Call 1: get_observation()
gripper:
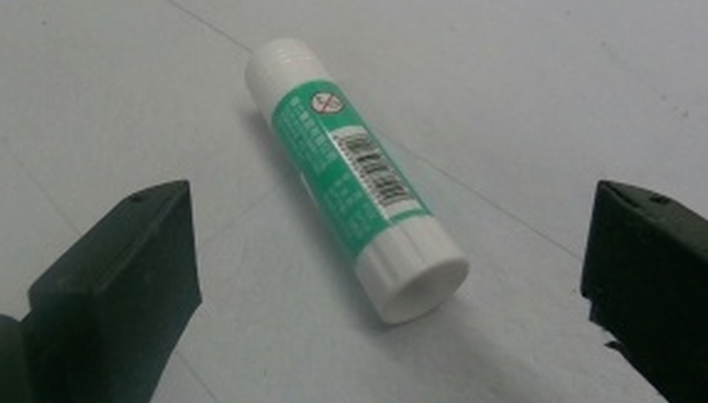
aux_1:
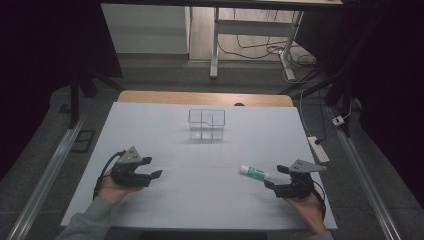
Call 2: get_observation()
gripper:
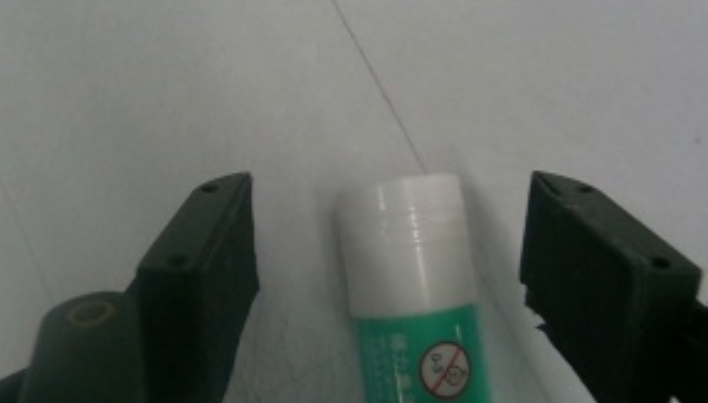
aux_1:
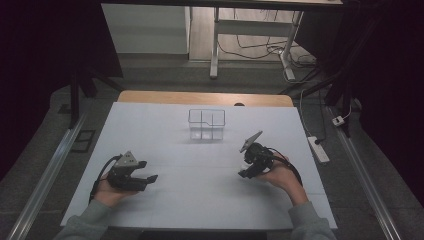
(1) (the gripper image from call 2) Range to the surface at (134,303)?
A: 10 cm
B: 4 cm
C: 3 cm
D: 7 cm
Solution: D
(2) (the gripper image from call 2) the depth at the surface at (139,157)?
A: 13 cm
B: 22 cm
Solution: A
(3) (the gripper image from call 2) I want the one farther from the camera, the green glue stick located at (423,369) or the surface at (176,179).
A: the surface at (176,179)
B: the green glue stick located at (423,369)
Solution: A
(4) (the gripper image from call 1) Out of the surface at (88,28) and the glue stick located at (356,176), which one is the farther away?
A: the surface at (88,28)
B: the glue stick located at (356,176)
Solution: A
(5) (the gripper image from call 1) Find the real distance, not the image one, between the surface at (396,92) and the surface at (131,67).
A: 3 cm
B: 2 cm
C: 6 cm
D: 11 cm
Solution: D
